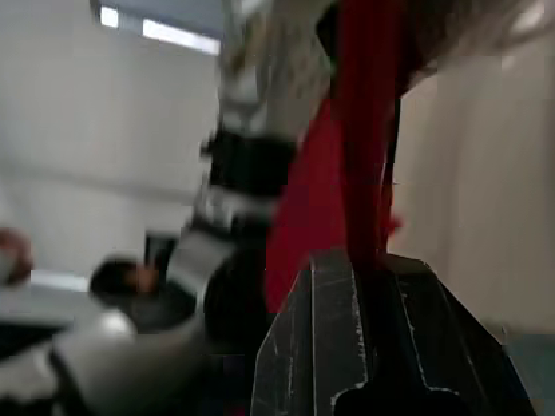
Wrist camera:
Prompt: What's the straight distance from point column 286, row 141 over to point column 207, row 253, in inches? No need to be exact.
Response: Estimated: 3 in.

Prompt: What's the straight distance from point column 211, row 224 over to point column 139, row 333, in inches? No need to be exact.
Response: Estimated: 3 in.

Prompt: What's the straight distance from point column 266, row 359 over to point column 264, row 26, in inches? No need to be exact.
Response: Estimated: 9 in.

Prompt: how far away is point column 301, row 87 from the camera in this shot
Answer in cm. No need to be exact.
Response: Somewhere near 30 cm.

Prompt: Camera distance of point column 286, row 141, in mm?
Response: 306 mm or so.

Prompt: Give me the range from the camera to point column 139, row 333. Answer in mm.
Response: 311 mm or so.

